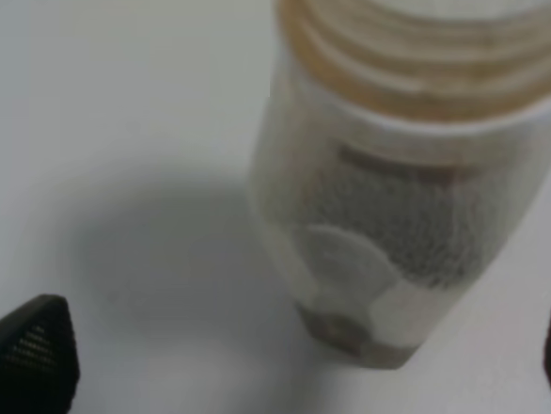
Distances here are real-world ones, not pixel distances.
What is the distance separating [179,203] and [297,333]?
0.186 feet

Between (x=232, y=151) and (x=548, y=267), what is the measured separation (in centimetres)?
10.1

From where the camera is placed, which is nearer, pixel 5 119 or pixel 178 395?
pixel 178 395

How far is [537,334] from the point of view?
154 millimetres

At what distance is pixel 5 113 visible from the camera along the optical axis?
0.690 feet

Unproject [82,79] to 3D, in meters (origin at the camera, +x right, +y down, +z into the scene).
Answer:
(-0.072, -0.048, 0.214)

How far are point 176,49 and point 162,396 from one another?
12.6 centimetres

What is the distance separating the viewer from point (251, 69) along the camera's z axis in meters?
0.207

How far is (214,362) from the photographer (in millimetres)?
157

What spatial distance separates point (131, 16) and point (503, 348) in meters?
0.180

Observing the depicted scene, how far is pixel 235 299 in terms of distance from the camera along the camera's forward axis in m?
0.165

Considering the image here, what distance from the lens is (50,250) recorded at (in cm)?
17.9

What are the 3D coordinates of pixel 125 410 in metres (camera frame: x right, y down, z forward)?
(-0.040, 0.054, 0.154)

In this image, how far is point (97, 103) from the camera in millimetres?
207

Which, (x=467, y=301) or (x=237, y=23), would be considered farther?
(x=237, y=23)

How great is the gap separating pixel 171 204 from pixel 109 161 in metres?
0.029

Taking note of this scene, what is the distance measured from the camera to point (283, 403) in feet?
0.494

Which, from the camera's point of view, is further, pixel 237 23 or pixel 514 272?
pixel 237 23

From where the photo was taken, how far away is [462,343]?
0.155 metres

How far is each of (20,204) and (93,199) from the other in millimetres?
25

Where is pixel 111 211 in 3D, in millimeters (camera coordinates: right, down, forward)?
(-53, 1, 184)
